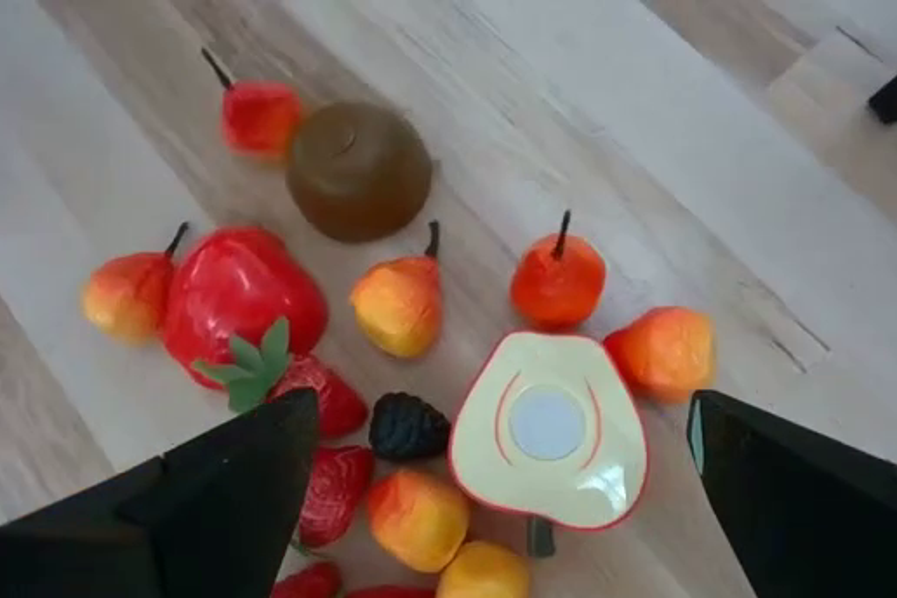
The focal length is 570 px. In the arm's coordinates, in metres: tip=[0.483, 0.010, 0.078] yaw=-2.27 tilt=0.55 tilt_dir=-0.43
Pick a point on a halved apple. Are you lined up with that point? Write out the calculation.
Halved apple: at (546, 451)
Spot straight below the gripper: (523, 412)
Offset right in the image ≈ 0.007 m
Offset up in the image ≈ -0.011 m
Image right, in the arm's axes = (cos(yaw), sin(yaw)) = (cos(-2.27), sin(-2.27)) = (-0.644, -0.765)
Image up, in the arm's axes = (-sin(yaw), cos(yaw)) = (0.765, -0.644)
Move = offset right × image right + offset up × image up = 0.007 × (-0.644, -0.765) + (-0.011) × (0.765, -0.644) = (-0.013, 0.002) m
Target = tip + move = (0.483, 0.010) + (-0.013, 0.002) = (0.470, 0.012) m
Distance to move = √((-0.013)² + 0.002²) = 0.013 m
Lined up (within 0.02 m)? 0.013 < 0.02, so yes
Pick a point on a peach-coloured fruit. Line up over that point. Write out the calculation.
Peach-coloured fruit: at (419, 511)
Spot straight below the gripper: (523, 412)
Offset right in the image ≈ -0.032 m
Offset up in the image ≈ -0.029 m
Image right, in the arm's axes = (cos(yaw), sin(yaw)) = (cos(-2.27), sin(-2.27)) = (-0.644, -0.765)
Image up, in the arm's axes = (-sin(yaw), cos(yaw)) = (0.765, -0.644)
Move = offset right × image right + offset up × image up = -0.032 × (-0.644, -0.765) + (-0.029) × (0.765, -0.644) = (-0.002, 0.043) m
Target = tip + move = (0.483, 0.010) + (-0.002, 0.043) = (0.481, 0.053) m
Distance to move = √((-0.002)² + 0.043²) = 0.043 m
Lined up before the move (within 0.02 m)? 0.043 ≥ 0.02, so no
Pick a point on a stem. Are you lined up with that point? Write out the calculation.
Stem: at (558, 251)
Spot straight below the gripper: (523, 412)
Offset right in the image ≈ 0.012 m
Offset up in the image ≈ 0.045 m
Image right, in the arm's axes = (cos(yaw), sin(yaw)) = (cos(-2.27), sin(-2.27)) = (-0.644, -0.765)
Image up, in the arm's axes = (-sin(yaw), cos(yaw)) = (0.765, -0.644)
Move = offset right × image right + offset up × image up = 0.012 × (-0.644, -0.765) + 0.045 × (0.765, -0.644) = (0.027, -0.038) m
Target = tip + move = (0.483, 0.010) + (0.027, -0.038) = (0.510, -0.028) m
Distance to move = √(0.027² + (-0.038)²) = 0.047 m
Lined up (within 0.02 m)? 0.047 ≥ 0.02, so no
